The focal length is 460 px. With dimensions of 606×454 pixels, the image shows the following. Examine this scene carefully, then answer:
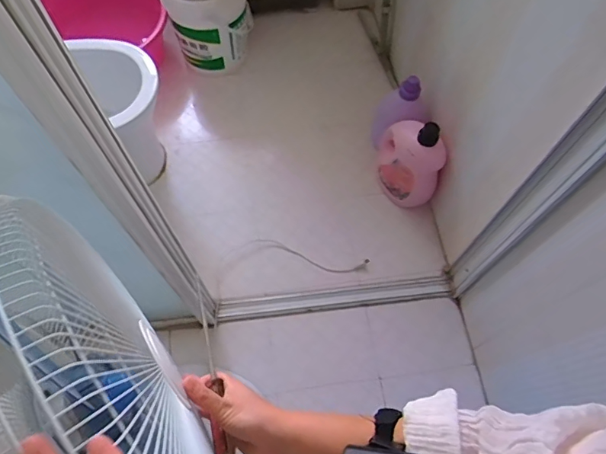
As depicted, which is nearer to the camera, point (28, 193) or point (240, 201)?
point (28, 193)

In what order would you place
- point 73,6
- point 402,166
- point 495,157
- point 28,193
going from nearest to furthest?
point 28,193, point 495,157, point 402,166, point 73,6

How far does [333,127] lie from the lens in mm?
1882

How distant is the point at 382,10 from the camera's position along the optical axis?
1.826 metres

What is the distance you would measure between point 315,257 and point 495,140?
0.635 metres

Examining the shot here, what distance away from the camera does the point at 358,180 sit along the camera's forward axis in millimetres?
1799

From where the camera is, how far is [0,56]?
42.8 cm

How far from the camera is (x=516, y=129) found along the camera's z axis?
3.828 ft

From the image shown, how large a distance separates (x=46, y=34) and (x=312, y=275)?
43.91 inches

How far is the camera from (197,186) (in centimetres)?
155.8

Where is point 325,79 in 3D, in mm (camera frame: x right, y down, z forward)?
(91, -606, 1906)

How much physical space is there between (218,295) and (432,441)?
113.0 cm

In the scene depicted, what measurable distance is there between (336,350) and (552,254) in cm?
64.5

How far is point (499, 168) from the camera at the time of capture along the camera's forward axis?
1.297 meters

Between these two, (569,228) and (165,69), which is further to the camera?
(165,69)

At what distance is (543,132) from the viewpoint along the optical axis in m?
1.126

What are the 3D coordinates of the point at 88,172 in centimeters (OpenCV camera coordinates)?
(-28.2, -7.2, 61.0)

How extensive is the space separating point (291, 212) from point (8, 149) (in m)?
0.992

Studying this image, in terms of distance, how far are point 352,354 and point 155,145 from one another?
94.1 cm

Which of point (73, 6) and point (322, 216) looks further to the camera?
point (73, 6)

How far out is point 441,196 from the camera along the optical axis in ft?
4.888

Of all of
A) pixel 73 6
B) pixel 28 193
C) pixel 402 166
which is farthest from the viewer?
pixel 73 6

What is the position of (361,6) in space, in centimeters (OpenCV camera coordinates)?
(24.2, -90.9, 191.0)
